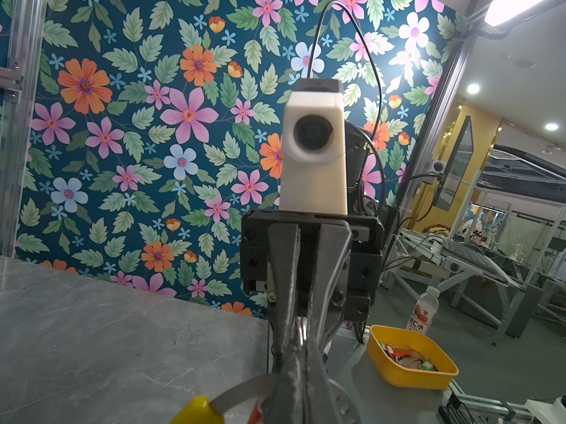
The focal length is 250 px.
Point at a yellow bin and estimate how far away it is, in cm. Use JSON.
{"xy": [401, 377], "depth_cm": 63.9}
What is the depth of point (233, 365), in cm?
55.2
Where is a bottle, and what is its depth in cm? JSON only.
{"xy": [426, 306], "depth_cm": 86.2}
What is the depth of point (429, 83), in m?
0.714
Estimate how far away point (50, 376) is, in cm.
41.0
